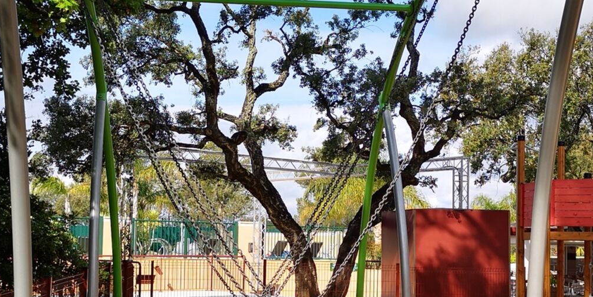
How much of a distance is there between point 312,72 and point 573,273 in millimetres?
8846

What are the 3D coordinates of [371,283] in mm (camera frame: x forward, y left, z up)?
(20924, -2122, -3807)

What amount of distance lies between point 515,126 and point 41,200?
590 inches

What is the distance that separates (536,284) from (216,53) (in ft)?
36.6

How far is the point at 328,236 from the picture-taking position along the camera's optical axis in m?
29.3

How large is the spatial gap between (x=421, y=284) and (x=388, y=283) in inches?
61.0

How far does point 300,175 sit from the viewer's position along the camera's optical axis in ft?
76.3

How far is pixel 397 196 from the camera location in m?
7.59

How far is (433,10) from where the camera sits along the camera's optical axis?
5.96 metres

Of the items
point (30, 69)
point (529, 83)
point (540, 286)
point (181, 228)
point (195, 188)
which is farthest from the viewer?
point (181, 228)

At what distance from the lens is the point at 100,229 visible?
6874 mm

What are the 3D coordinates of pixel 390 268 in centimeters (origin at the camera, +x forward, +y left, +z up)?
(1612, -204, -261)

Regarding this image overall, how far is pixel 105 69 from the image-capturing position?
701 cm

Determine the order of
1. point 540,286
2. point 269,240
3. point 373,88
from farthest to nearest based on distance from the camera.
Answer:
1. point 269,240
2. point 373,88
3. point 540,286

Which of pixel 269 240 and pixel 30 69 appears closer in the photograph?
pixel 30 69

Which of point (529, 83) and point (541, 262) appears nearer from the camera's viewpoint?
point (541, 262)

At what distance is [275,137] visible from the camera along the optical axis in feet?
54.2

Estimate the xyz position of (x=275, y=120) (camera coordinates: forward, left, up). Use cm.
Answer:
(1644, 45, 59)

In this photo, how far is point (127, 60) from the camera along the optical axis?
5.65 meters

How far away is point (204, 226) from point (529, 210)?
39.6 ft

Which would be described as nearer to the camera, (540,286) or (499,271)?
(540,286)

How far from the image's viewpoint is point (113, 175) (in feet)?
23.8

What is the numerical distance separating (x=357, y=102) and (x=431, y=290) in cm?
401
